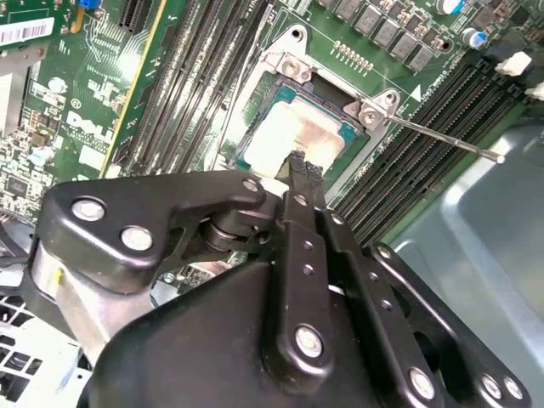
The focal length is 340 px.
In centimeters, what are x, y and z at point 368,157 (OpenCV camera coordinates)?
(5.4, -2.5, 18.5)

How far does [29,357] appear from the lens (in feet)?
0.736

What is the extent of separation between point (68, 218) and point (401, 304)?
96mm

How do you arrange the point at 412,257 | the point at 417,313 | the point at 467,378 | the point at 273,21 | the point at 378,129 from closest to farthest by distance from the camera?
the point at 467,378 → the point at 417,313 → the point at 273,21 → the point at 378,129 → the point at 412,257

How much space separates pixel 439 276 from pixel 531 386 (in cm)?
6.3

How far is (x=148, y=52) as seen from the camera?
0.132 meters

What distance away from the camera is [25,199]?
0.212 m

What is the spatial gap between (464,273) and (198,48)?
166mm

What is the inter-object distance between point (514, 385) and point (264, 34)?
0.155 m

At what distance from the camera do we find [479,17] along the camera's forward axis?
0.146 meters

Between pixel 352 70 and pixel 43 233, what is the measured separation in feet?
0.475

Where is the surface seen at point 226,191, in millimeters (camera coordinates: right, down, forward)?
(-13, -3, 102)

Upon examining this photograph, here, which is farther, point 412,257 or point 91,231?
point 412,257

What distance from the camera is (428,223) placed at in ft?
0.650

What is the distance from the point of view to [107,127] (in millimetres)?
184

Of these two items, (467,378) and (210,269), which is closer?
(467,378)

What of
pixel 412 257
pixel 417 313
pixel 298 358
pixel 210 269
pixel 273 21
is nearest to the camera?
pixel 298 358

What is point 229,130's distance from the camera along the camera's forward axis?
0.588 ft

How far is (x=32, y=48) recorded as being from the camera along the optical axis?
0.132 m

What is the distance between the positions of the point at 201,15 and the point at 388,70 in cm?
9.1

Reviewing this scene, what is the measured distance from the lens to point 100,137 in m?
0.187

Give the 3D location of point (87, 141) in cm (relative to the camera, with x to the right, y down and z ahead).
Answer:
(-10.3, -3.4, 18.8)
